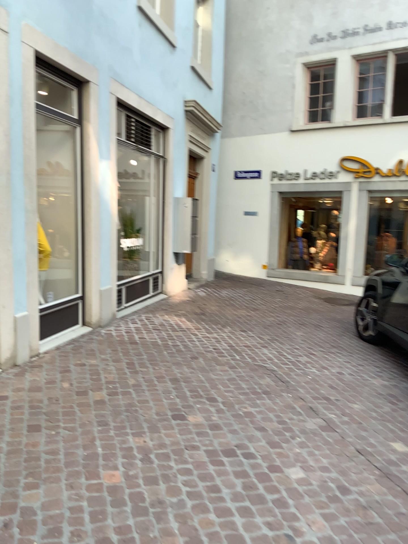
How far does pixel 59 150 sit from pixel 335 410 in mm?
3573

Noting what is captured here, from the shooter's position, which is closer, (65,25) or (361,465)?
(361,465)

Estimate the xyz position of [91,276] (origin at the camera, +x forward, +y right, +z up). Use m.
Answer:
(4.93, -1.24, -0.06)

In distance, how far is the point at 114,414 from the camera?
301cm

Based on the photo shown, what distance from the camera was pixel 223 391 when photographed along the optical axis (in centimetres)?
363

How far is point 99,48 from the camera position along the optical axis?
4.79 meters

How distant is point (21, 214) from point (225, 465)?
2.53 meters

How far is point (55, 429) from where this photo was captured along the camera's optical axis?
2.75 metres

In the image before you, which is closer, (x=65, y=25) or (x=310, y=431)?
(x=310, y=431)

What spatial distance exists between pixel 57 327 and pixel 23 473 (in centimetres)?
226

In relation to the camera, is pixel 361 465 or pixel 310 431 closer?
pixel 361 465

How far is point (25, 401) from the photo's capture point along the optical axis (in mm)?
3107

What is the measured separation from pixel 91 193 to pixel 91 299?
115 centimetres

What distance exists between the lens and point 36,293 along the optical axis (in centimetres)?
392

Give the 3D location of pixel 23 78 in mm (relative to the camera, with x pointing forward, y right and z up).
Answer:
(3598, -1448, 1531)

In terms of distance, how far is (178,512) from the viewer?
211 centimetres

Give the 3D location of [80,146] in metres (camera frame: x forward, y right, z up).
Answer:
(4.80, -1.32, 1.32)

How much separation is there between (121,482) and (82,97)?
3.87m

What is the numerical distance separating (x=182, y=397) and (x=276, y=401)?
750mm

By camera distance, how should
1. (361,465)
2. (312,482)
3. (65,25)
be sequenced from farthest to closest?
(65,25) > (361,465) > (312,482)

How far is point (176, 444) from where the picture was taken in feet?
8.89

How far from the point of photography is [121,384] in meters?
3.51

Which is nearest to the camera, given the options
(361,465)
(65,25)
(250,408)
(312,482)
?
(312,482)
